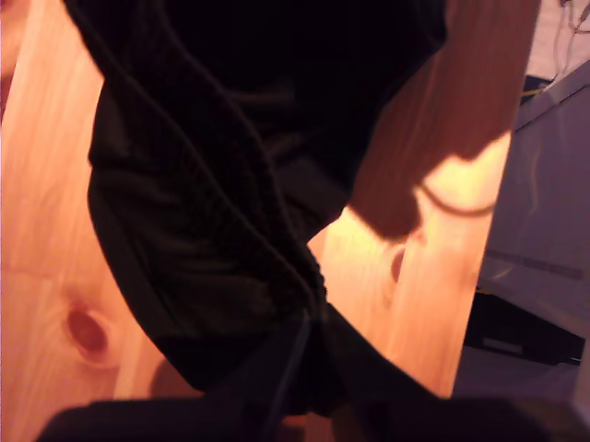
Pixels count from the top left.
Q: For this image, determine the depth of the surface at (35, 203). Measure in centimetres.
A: About 23.5cm.
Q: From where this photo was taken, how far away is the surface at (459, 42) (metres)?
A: About 0.237m.
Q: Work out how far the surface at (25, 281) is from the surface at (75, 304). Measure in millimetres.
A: About 31mm.
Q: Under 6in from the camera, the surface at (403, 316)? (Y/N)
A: N.
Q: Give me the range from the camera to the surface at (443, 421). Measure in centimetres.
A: About 5.3cm.
